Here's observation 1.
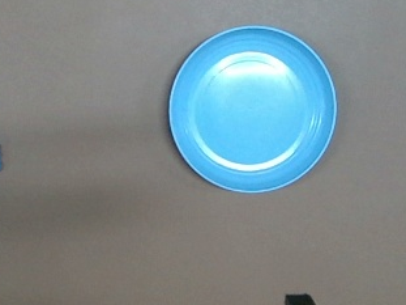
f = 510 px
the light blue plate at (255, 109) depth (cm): 61.5
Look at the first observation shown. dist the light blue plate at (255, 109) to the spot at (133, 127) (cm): 14.9
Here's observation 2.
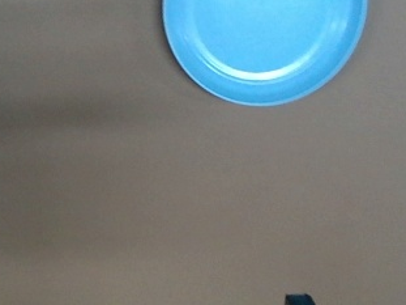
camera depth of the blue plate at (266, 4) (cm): 50.2
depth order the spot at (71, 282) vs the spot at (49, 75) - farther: spot at (71, 282)
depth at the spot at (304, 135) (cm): 56.6
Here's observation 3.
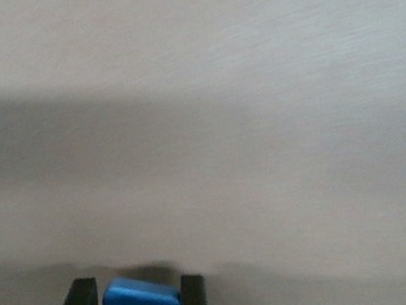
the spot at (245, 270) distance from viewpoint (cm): 17.6
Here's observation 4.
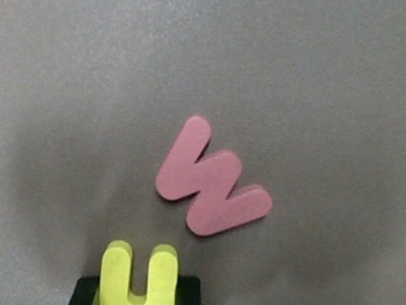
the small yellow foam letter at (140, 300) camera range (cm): 15.6
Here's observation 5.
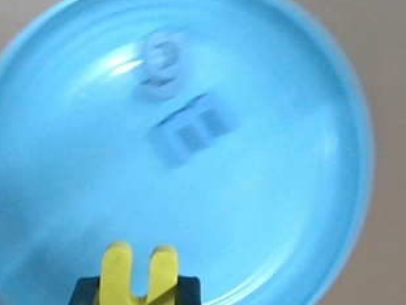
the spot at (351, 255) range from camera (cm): 30.0
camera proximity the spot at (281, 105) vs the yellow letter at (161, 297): yellow letter at (161, 297)
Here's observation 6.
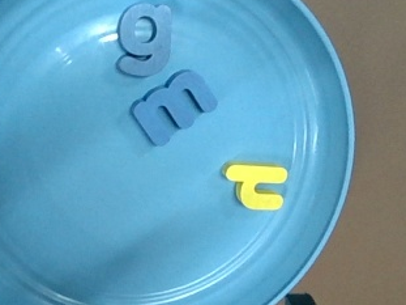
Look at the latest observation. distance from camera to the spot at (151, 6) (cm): 22.0
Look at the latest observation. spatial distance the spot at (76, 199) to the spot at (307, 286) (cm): 14.2
